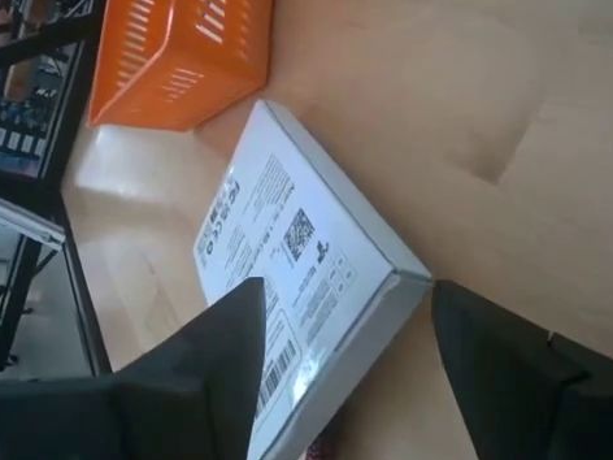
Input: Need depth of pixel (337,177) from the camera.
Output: 13.5 cm
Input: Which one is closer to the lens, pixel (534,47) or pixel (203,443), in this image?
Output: pixel (203,443)
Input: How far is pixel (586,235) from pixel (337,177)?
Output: 7.1 cm
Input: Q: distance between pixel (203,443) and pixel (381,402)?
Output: 8.7 cm
